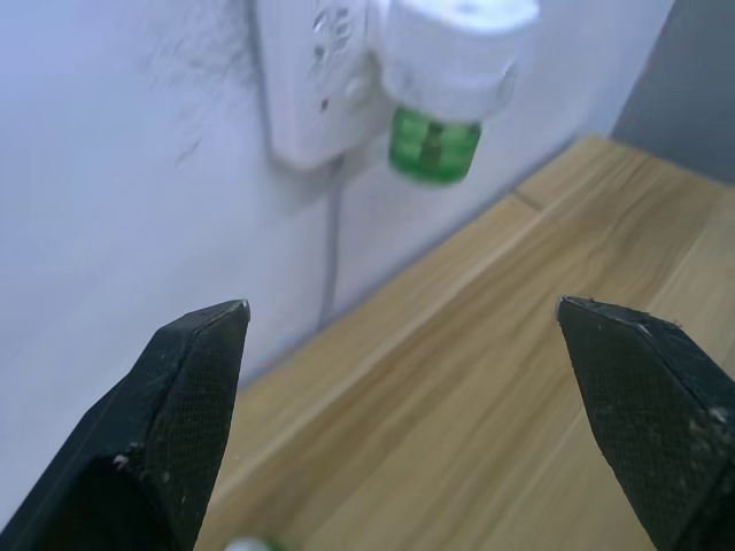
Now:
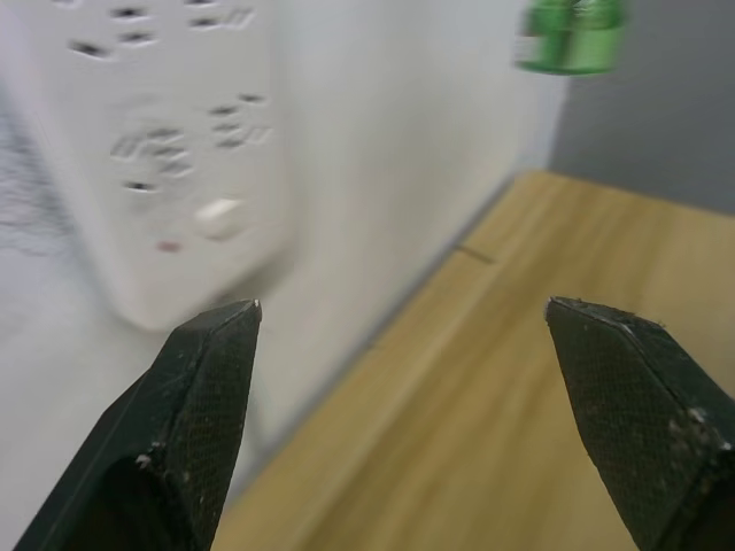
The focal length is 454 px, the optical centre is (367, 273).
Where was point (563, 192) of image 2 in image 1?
[621, 158]
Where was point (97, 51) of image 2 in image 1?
out of view
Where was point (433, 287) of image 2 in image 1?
[480, 222]
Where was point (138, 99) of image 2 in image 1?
out of view
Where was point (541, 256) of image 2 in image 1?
[587, 212]
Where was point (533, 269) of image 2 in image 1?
[577, 222]
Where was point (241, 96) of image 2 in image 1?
out of view
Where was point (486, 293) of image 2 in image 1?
[529, 235]
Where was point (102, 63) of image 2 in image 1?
out of view
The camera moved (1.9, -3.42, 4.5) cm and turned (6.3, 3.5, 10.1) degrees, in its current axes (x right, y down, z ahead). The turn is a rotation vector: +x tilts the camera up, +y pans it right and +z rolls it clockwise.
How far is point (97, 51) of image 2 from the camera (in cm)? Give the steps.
Same point in image 1: out of view, so can't triangulate
Depth ≈ 12.4 cm
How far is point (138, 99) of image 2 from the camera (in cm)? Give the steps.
Same point in image 1: out of view, so can't triangulate
Depth ≈ 13.8 cm
